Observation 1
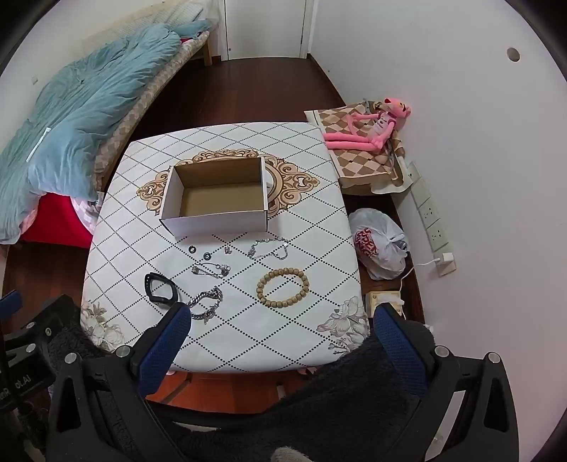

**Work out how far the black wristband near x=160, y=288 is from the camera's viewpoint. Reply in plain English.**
I'd estimate 33.9 cm.

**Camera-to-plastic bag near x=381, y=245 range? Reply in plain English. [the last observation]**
69.1 cm or so.

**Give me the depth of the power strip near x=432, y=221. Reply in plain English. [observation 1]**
The camera is 63.2 cm from the power strip near x=432, y=221.

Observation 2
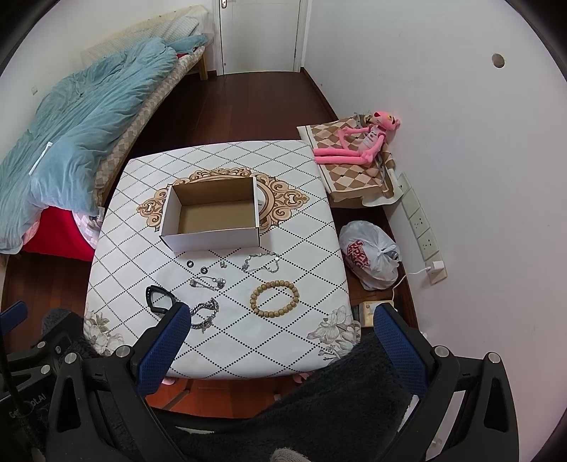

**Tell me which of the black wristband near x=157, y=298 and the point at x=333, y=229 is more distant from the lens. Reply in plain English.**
The point at x=333, y=229, it's more distant.

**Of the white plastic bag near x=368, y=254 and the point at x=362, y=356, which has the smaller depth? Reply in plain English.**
The point at x=362, y=356 is nearer the lens.

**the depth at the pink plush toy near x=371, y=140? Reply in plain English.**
Its depth is about 78.7 cm.

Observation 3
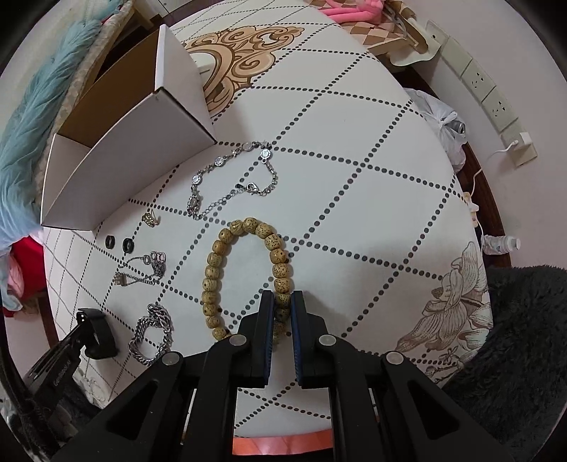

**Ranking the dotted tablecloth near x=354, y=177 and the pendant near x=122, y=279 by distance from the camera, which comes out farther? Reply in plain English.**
Farther: the pendant

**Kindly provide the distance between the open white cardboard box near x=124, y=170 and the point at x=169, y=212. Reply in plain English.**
It comes to 5.0 cm.

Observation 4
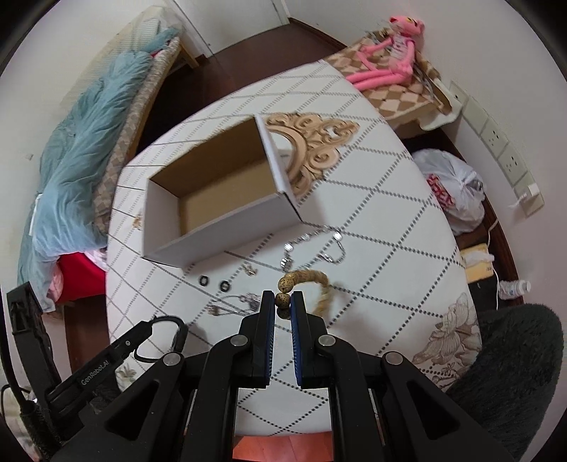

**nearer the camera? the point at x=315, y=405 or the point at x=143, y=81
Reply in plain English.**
It looks like the point at x=315, y=405 is nearer.

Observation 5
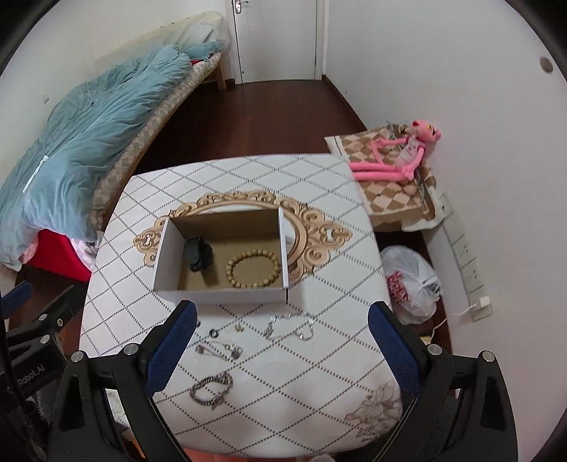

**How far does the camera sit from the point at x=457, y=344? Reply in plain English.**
Looks like 50.7 cm.

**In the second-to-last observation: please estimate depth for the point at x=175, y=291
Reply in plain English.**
Close to 27.1 cm.

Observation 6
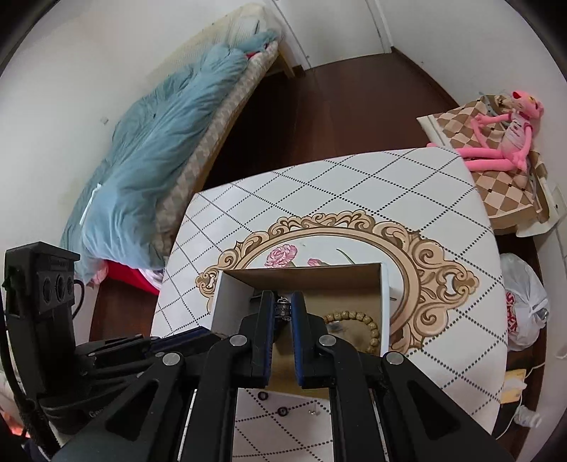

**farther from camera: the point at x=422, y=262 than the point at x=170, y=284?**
No

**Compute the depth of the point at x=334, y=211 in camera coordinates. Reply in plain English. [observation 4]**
Somewhere near 23.3 cm.

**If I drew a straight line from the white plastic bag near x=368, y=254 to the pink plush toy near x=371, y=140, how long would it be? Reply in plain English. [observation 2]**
The distance is about 47.5 cm.

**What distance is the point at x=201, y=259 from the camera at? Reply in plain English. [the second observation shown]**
40.3 cm or so.

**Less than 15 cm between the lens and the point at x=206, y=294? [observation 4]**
No

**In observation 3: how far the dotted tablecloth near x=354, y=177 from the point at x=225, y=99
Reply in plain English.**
My estimate is 12.5 cm.

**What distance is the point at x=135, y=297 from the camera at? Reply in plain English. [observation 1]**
Looks like 32.6 cm.

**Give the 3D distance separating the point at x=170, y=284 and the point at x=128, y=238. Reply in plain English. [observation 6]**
approx 16.9 cm

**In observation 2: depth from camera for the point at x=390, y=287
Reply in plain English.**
I'd say 82.5 cm.

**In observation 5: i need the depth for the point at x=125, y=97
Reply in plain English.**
Somewhere near 56.7 cm.

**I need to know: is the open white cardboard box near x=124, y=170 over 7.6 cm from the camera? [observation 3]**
Yes

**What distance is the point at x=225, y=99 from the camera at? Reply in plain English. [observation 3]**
Its depth is about 15.1 cm.

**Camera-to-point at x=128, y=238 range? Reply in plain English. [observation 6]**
I'd say 42.2 cm.

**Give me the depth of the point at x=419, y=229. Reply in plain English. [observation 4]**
The camera is 19.7 cm from the point at x=419, y=229.

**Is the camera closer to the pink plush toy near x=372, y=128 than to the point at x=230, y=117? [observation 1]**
Yes

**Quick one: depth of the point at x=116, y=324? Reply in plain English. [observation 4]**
Depth: 29.8 cm.

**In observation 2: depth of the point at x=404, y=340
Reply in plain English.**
The depth is 7.5 cm.

